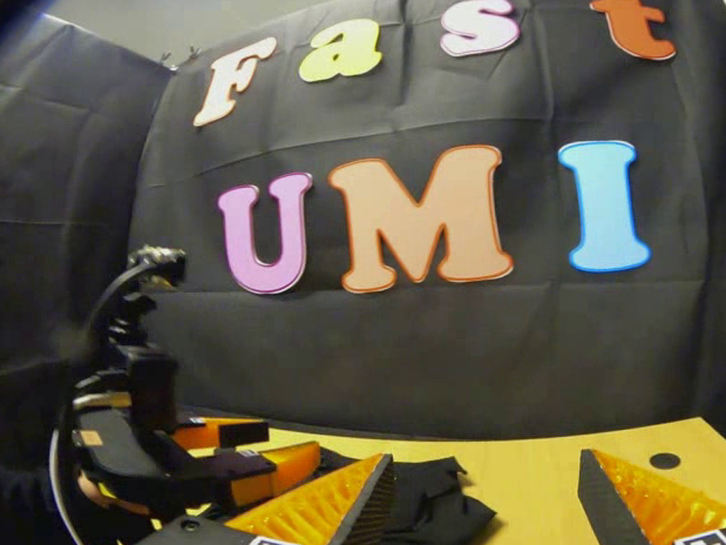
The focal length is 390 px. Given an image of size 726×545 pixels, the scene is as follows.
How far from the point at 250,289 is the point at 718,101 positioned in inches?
48.67

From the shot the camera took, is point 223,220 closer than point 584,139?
No

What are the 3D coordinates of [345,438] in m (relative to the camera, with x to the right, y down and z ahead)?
(-0.055, 0.390, 0.755)

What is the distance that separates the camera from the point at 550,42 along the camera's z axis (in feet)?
2.248

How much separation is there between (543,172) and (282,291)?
0.646 m

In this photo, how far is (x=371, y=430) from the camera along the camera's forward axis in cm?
83.4

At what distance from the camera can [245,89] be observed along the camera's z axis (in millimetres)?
975

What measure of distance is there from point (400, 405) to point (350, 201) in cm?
51.9

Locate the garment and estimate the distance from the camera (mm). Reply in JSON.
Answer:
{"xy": [427, 519], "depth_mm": 405}

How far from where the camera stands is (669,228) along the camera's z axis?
59.5cm

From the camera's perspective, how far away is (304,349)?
0.890m

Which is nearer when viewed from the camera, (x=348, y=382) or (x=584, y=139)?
(x=584, y=139)

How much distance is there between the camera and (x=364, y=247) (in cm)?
83.1

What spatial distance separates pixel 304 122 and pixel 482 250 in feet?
1.847

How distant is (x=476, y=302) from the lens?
2.441ft

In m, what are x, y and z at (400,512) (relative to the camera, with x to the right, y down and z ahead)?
(0.027, 0.359, 0.425)

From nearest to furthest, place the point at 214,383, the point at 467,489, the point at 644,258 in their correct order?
the point at 467,489, the point at 644,258, the point at 214,383

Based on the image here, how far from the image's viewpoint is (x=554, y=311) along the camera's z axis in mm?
685
